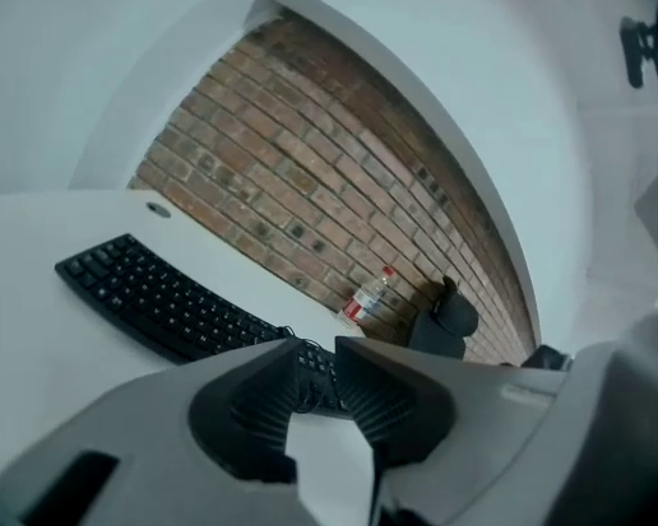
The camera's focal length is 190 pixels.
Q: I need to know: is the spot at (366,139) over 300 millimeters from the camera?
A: yes
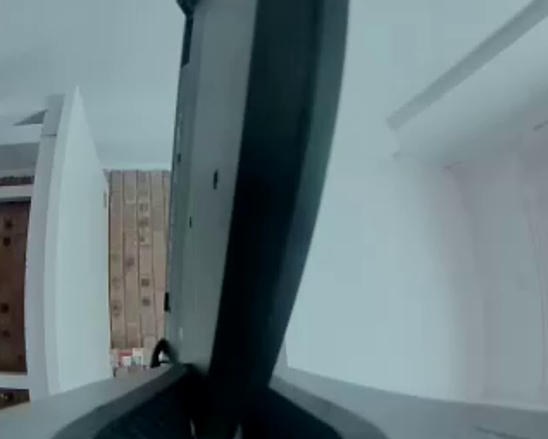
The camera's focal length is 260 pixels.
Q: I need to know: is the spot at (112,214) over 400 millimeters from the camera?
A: yes
